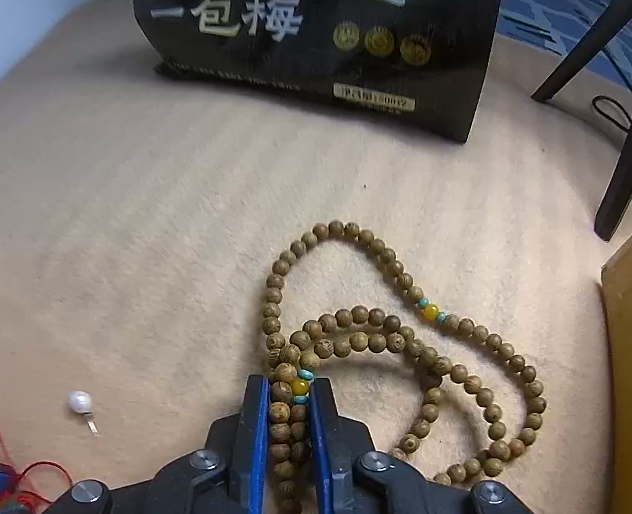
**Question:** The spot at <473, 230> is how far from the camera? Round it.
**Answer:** about 0.17 m

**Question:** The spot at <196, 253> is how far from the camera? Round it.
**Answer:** about 0.16 m

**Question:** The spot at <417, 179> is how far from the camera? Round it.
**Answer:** about 0.19 m

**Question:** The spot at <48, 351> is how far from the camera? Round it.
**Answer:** about 0.13 m

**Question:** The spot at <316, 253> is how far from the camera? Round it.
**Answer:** about 0.16 m

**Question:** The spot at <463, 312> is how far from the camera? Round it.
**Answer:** about 0.14 m

